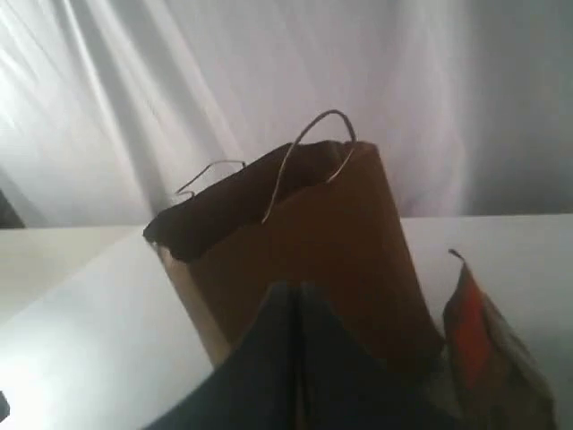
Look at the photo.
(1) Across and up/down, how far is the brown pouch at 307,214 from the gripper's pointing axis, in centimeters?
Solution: 2 centimeters right; 7 centimeters down
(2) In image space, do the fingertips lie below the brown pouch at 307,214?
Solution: yes
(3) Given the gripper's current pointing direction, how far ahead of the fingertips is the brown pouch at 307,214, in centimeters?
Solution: 24 centimeters
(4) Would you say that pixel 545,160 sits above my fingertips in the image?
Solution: yes
